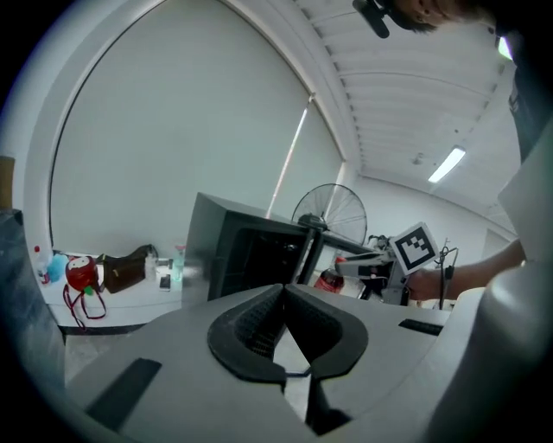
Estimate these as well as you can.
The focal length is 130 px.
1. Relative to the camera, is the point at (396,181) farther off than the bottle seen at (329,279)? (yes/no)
yes
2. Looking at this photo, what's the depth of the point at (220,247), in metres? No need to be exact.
0.27m
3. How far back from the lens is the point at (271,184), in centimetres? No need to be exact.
134cm
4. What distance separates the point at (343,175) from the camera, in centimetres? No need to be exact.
259cm
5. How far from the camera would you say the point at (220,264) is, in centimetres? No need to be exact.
28cm
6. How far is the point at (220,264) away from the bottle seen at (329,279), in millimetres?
254mm
